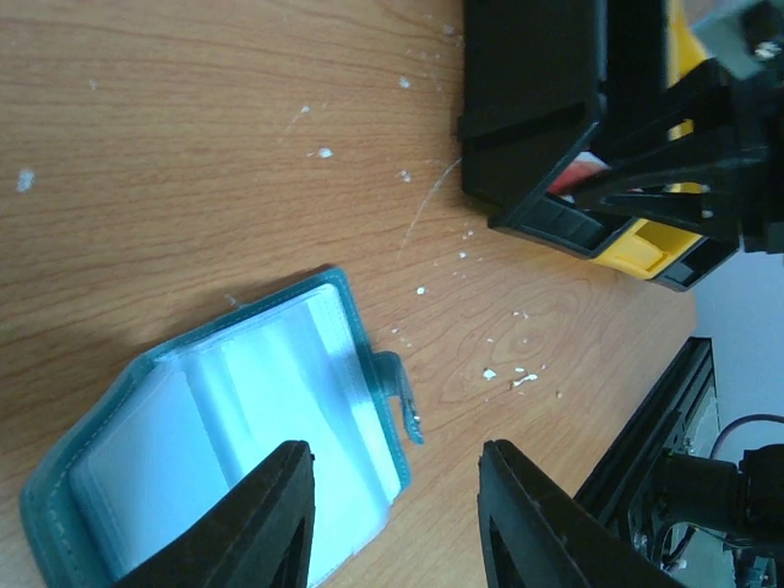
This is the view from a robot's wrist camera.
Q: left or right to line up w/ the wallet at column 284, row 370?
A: left
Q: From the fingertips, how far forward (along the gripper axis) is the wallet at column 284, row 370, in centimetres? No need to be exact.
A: 6
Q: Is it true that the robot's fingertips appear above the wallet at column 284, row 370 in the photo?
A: no
